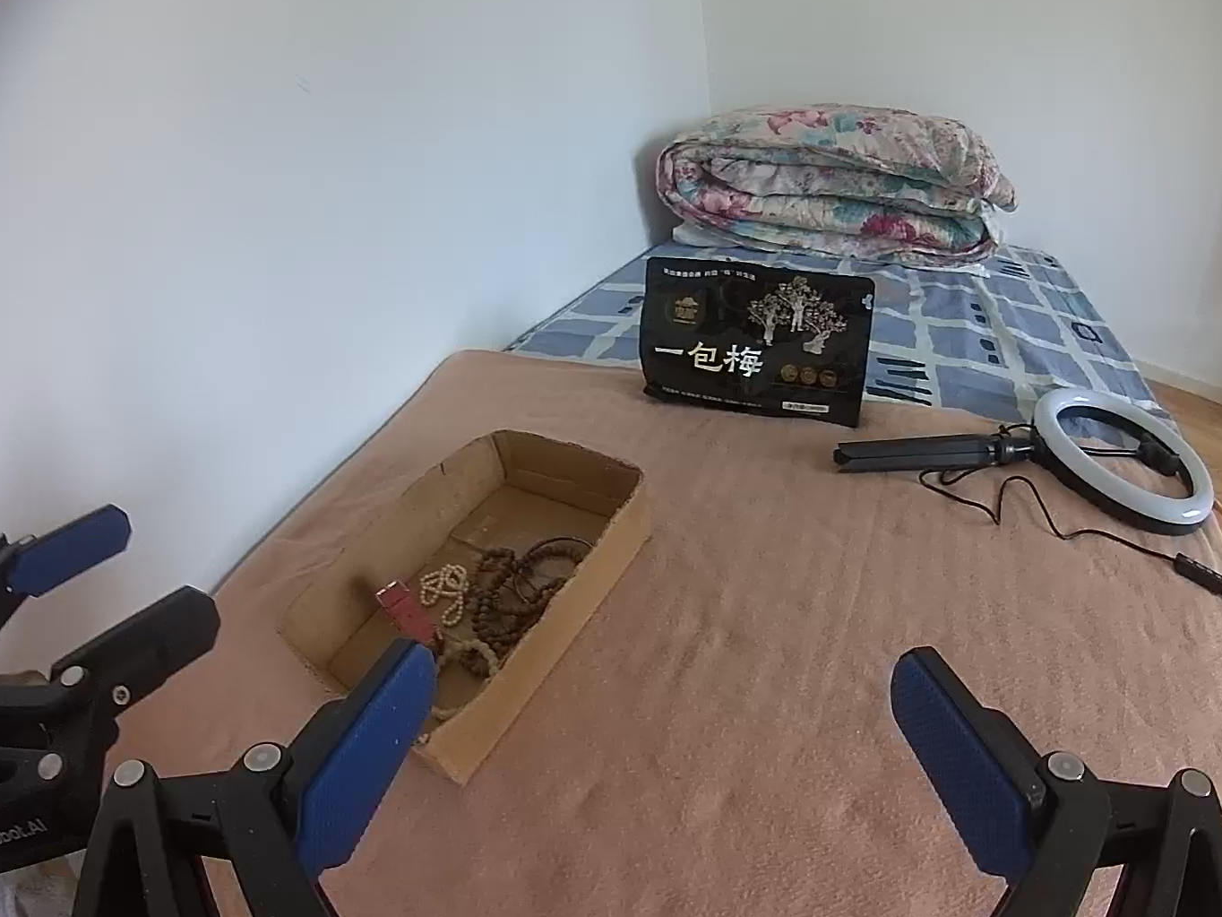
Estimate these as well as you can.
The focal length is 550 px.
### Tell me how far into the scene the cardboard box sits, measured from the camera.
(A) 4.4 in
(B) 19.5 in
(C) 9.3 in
B

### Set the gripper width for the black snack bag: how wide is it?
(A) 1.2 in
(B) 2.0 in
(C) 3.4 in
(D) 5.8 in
D

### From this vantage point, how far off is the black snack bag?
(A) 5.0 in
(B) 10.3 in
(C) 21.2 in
C

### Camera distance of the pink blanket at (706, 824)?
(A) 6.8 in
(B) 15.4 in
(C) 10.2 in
C

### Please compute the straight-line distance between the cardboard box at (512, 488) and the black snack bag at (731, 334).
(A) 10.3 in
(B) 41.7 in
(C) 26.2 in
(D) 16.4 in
A

